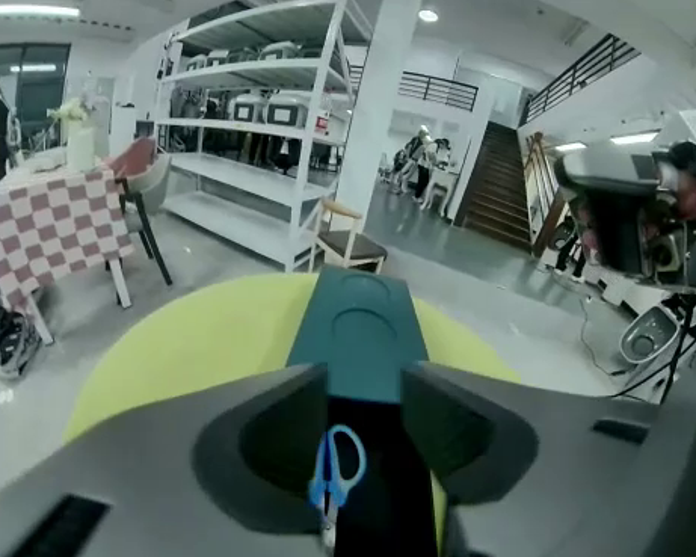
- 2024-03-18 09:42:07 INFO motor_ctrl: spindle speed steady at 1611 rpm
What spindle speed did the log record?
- 1611 rpm
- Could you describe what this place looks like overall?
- It's a bright, spacious indoor room with a shiny grey floor, a tall white shelving rack and a staircase leading up to a railed upper level. A table with a checkered cloth and flowers stands on the left, and people are gathered in the background. In front, dark gripper parts reach over a round yellow-green surface holding a dark teal object, with blue-handled scissors nearby.
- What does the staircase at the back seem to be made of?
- Brown wood, by the look of it
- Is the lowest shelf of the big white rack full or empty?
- The lowest shelf of the white rack looks empty.
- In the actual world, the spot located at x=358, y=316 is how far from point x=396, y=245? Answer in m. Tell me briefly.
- That's roughly 1.71 m.
